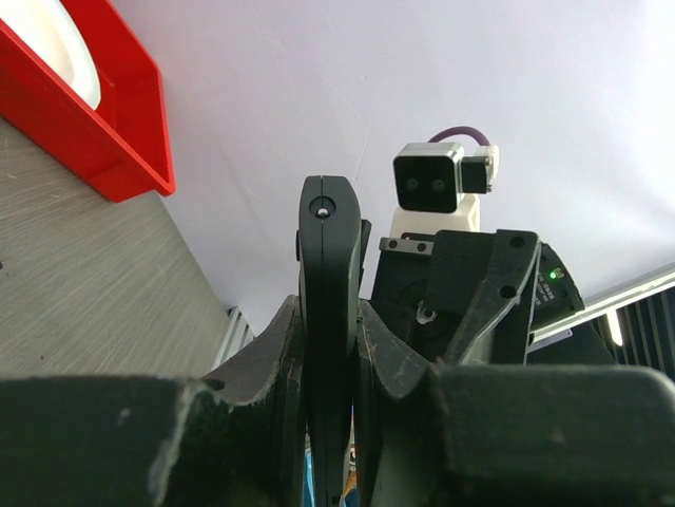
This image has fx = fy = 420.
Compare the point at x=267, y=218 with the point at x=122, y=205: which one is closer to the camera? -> the point at x=122, y=205
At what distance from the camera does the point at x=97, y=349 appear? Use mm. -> 390 millimeters
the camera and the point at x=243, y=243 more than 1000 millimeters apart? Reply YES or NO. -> NO
